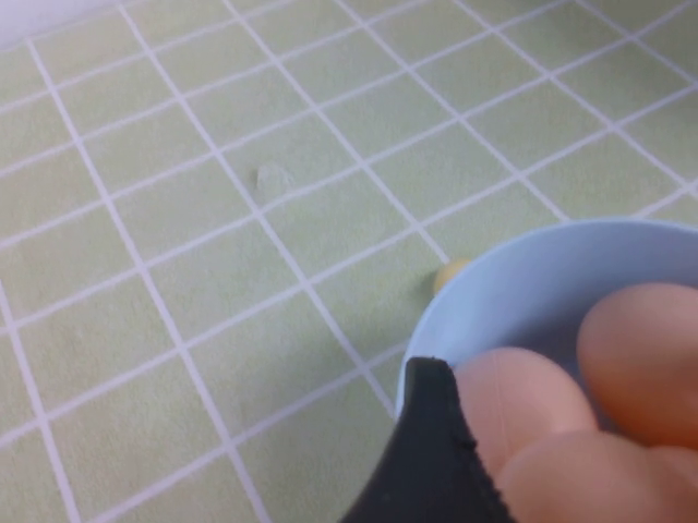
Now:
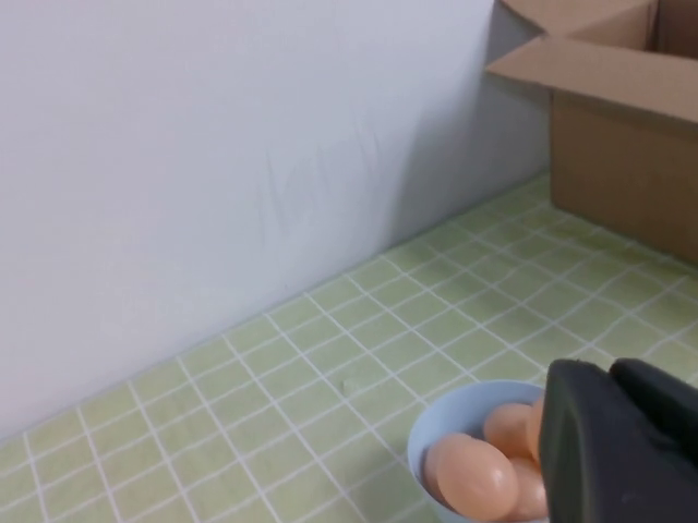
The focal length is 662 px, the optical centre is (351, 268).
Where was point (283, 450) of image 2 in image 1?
[108, 314]
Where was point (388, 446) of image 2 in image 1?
[341, 332]
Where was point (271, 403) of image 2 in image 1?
[103, 199]
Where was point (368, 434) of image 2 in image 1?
[298, 297]
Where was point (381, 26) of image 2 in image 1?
out of view
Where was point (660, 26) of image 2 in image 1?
out of view
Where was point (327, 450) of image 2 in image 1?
[206, 326]
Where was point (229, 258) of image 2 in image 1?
out of view
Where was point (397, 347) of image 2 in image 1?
[376, 104]
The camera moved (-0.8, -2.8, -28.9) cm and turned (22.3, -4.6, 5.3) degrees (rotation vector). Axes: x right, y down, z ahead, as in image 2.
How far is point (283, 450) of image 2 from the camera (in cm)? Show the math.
In image 1: (108, 314)
Lens distortion: small
With the camera's turn undone = (108, 314) rotated by (-22.3, 4.6, -5.3) degrees = (161, 612)
Disparity in y = 612 - 450 = 162 px
Pixels from centre = 612 - 268 = 344 px
Depth = (focal length * move down - pixels from centre * move ahead) / disparity = (662 * (-2.8) - 344 * (-28.9)) / 162 = (-1853.6 - (-9941.6)) / 162 = 8088 / 162 = 49.9 cm
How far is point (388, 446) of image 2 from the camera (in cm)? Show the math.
In image 1: (341, 332)
Lens distortion: small
With the camera's turn undone = (341, 332) rotated by (-22.3, 4.6, -5.3) degrees = (417, 616)
Disparity in y = 616 - 446 = 170 px
Pixels from centre = 616 - 268 = 348 px
Depth = (focal length * move down - pixels from centre * move ahead) / disparity = (662 * (-2.8) - 348 * (-28.9)) / 170 = (-1853.6 - (-10057.2)) / 170 = 8203.6 / 170 = 48.3 cm
